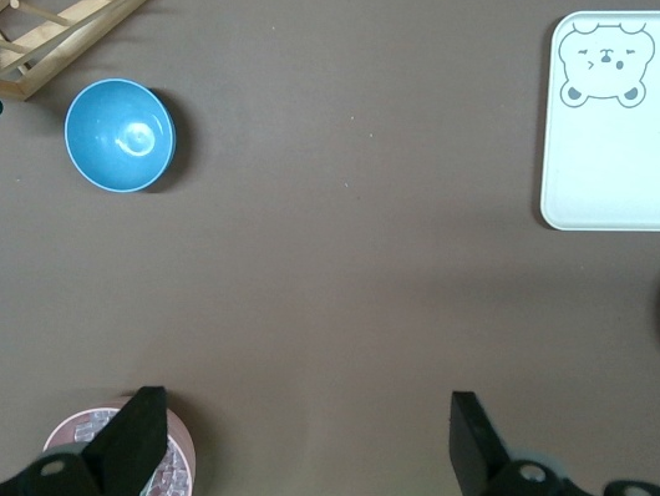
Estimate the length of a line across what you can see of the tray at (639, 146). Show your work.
Actual size ≈ 26.7 cm
Opposite edges: (637, 13), (637, 229)
Apparent size = 229 − 13 = 216 px
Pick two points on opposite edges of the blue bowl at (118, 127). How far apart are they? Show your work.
Actual size ≈ 13.6 cm
Opposite edges: (120, 79), (120, 191)
Apparent size = 191 − 79 = 112 px
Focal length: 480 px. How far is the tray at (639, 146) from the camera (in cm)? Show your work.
Depth = focal length × actual size / apparent size = 480 × 26.7 / 216 = 59.3 cm
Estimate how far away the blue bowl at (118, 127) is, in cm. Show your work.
Depth = focal length × actual size / apparent size = 480 × 13.6 / 112 = 58.3 cm
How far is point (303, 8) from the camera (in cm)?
59.8
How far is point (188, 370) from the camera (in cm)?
68.0
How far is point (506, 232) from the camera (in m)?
0.63
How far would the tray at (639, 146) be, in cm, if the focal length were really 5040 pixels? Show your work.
Depth = focal length × actual size / apparent size = 5040 × 26.7 / 216 = 623.0 cm
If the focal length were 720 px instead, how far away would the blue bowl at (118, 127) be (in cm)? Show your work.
Depth = focal length × actual size / apparent size = 720 × 13.6 / 112 = 87.4 cm
